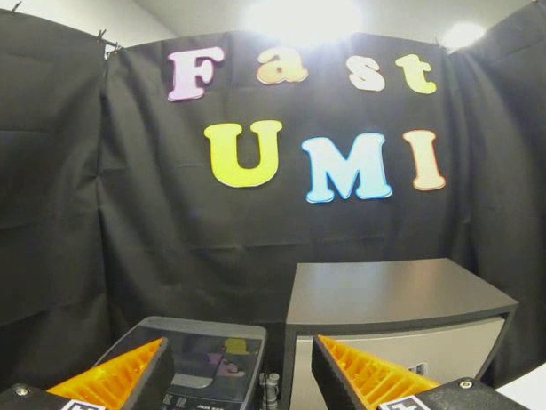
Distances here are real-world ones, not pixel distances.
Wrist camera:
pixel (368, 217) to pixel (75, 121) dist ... 1.132 m
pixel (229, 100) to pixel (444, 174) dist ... 0.933 m
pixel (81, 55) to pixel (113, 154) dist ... 0.484 m
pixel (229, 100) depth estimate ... 1.057 m
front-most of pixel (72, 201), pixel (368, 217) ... Pixel (72, 201)
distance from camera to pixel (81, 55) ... 0.769 m
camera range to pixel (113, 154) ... 0.925 m
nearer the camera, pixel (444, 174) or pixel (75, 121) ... Pixel (75, 121)
